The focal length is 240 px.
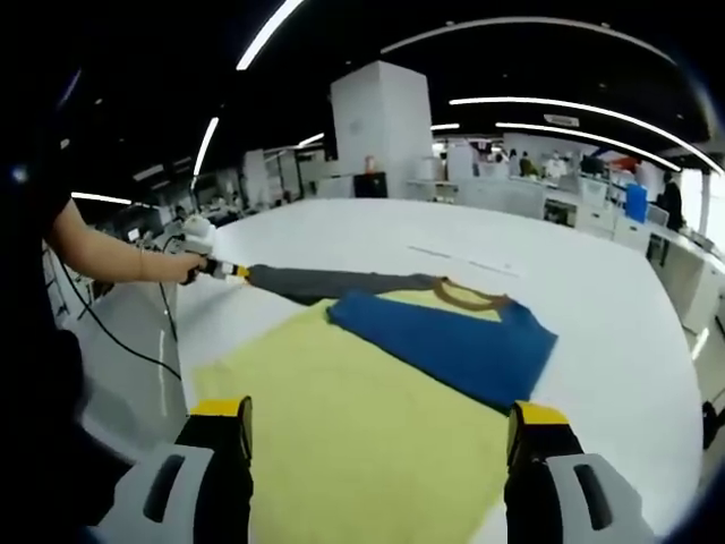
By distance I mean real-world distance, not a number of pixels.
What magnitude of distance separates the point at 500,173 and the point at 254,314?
263.4 cm

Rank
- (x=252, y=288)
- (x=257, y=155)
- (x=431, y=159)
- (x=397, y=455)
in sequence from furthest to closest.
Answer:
1. (x=257, y=155)
2. (x=431, y=159)
3. (x=252, y=288)
4. (x=397, y=455)

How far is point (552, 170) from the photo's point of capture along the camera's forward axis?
3403 mm

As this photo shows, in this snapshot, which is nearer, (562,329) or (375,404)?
(375,404)

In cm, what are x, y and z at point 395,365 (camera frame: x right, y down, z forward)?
(2.5, 8.9, 27.7)

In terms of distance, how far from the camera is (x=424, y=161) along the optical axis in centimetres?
263.1

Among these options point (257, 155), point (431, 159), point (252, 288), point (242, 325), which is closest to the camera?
point (242, 325)

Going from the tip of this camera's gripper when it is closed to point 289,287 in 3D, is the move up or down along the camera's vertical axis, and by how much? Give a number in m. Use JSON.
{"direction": "up", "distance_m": 0.063}

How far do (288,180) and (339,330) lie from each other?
18.710 feet

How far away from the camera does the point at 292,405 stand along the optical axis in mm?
237

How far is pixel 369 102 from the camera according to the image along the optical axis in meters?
2.575

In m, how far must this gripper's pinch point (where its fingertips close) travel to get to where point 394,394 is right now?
0.127

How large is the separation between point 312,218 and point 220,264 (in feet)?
2.385

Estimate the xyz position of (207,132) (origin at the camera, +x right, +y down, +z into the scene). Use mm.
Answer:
(-3238, -3091, 3063)

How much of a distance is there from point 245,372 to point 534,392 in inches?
14.19

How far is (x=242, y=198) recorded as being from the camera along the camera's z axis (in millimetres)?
4525

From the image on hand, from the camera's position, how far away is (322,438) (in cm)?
20.1

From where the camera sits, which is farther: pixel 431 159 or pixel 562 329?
pixel 431 159

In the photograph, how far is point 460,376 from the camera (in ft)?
0.809

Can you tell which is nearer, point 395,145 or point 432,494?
point 432,494

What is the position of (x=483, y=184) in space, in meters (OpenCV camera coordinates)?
(0.540, -0.532, 1.030)

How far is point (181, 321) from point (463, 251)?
69.3 cm

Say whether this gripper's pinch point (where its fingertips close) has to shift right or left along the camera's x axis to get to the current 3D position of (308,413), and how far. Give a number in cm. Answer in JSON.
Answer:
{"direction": "left", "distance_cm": 8.2}

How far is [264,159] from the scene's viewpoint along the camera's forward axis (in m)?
4.510

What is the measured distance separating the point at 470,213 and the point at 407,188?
94.30 inches

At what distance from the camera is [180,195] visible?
3.612 m

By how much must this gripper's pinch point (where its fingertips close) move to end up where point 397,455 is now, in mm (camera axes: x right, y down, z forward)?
(9, 92, 52)
